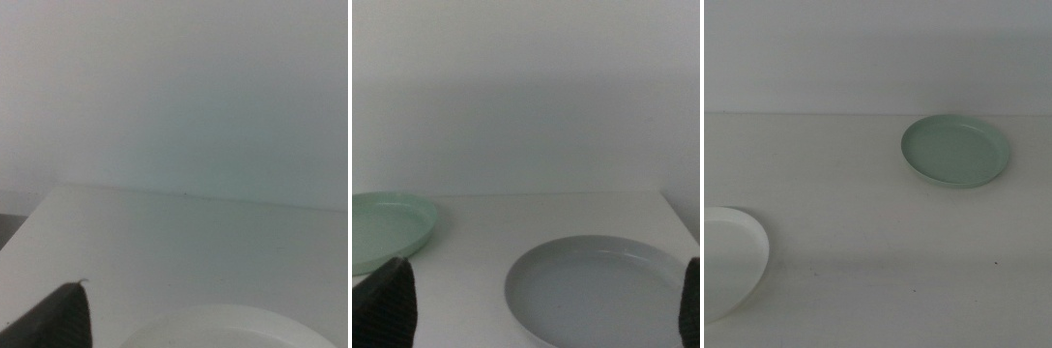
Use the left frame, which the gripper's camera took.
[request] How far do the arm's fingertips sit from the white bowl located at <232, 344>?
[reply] ~29.4 cm
